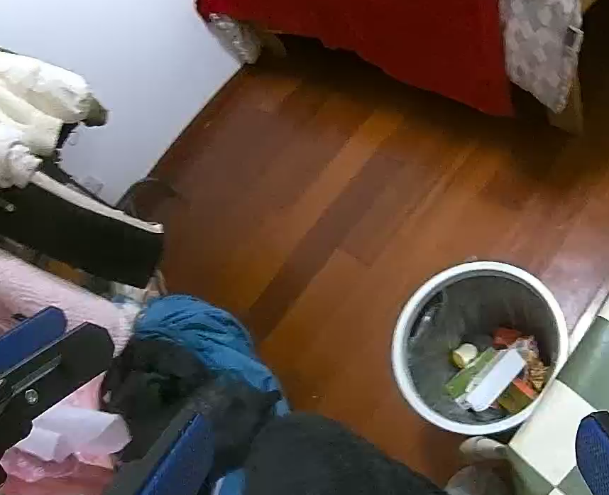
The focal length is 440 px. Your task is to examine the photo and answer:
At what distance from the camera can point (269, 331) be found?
1.117 meters

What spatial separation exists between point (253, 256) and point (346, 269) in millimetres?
330

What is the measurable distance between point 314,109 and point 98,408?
114.8cm

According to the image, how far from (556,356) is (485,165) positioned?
62.8 cm

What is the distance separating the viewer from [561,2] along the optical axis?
1.900ft

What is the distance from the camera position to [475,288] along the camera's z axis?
2.046 feet

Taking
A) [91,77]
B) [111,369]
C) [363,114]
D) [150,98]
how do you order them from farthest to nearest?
[150,98], [91,77], [363,114], [111,369]

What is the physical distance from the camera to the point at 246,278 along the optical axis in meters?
1.257

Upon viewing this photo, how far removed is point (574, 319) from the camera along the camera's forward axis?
70.7 cm

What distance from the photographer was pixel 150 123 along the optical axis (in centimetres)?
178.5

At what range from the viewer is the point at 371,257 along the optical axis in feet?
3.439

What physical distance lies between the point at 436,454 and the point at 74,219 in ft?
2.988

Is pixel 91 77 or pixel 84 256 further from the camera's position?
pixel 91 77

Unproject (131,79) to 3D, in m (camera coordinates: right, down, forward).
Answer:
(-0.744, -0.696, 1.641)

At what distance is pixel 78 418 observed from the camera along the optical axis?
627mm

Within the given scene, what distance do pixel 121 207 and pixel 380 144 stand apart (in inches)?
41.59

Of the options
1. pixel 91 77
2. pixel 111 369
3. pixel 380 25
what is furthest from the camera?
pixel 91 77

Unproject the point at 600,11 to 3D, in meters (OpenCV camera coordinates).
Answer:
(0.892, -0.806, 1.029)

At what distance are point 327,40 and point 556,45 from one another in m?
0.805

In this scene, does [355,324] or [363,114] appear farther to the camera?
[363,114]

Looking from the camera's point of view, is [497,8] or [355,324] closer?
[497,8]

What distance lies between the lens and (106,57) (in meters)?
1.526

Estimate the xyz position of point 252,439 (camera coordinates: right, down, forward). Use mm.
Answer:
(-109, 353, 764)
